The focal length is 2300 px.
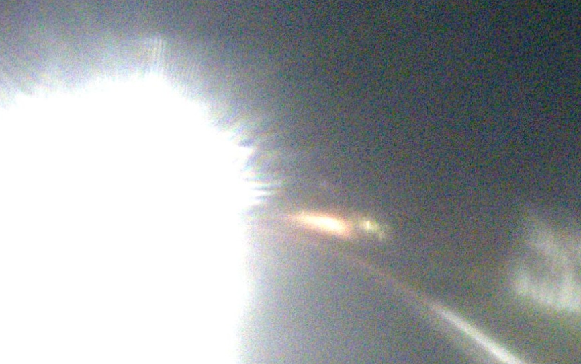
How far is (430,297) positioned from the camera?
33419 mm

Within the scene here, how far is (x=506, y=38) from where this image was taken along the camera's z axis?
70.4 meters

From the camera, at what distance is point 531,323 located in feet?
79.1

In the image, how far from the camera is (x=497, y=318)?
2562 cm

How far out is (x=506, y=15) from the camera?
6907 cm

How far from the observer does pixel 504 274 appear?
34129mm

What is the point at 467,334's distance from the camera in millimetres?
24851
